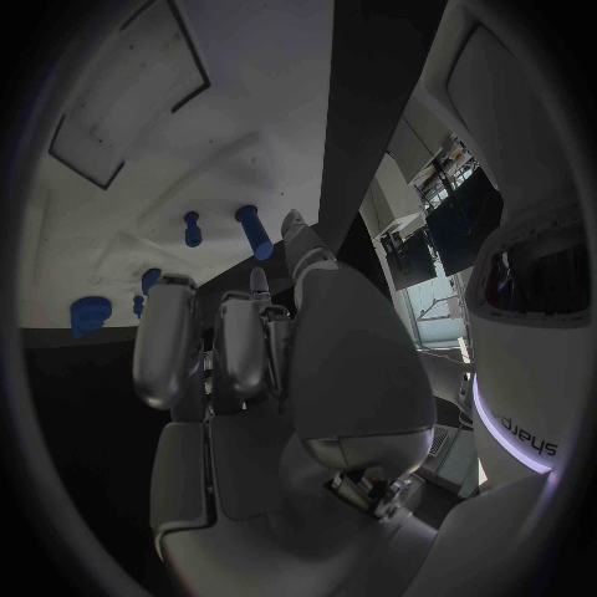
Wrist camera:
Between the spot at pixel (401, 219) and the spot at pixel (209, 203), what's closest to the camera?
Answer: spot at pixel (209, 203)
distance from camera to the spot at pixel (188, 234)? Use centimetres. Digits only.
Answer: 10.8
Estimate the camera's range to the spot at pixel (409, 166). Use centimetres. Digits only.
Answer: 72.0
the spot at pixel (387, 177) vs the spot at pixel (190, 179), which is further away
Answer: spot at pixel (387, 177)
